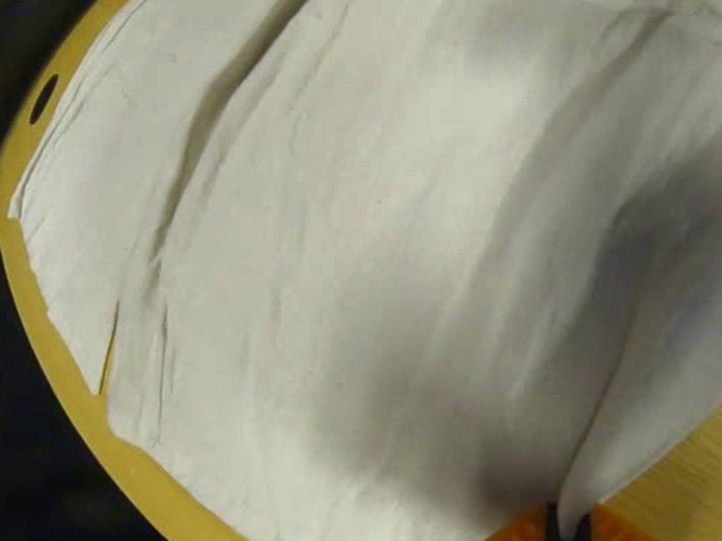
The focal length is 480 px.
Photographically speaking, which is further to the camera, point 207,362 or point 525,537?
point 207,362

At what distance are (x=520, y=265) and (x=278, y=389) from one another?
11.8 centimetres

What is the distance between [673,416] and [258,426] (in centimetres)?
17.5

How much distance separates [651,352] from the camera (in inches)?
4.56

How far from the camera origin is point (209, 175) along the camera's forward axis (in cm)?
21.6

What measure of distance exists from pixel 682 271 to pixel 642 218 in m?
0.022

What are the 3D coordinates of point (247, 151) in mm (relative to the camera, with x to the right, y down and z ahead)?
(-55, -58, 204)

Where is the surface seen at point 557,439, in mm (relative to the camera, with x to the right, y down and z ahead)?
(60, 62, 134)

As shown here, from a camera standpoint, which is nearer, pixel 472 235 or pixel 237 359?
pixel 472 235

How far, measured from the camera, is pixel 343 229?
170 millimetres

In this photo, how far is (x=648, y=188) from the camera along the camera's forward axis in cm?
11.9

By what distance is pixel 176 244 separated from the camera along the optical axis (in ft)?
0.740

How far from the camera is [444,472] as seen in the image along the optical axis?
15.6 cm

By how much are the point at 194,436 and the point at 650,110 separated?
26.5cm

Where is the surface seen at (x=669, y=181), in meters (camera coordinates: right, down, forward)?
(0.087, -0.033, 0.115)

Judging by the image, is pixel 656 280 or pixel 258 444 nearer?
pixel 656 280

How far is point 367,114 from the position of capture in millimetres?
169

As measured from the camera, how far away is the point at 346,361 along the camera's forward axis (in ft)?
0.574

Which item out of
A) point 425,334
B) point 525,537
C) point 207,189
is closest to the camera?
point 525,537

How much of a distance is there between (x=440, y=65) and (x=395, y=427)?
0.147 meters

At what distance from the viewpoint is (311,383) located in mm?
186

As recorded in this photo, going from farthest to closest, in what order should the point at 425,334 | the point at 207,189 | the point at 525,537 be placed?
the point at 207,189 → the point at 425,334 → the point at 525,537

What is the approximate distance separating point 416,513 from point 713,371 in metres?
0.128
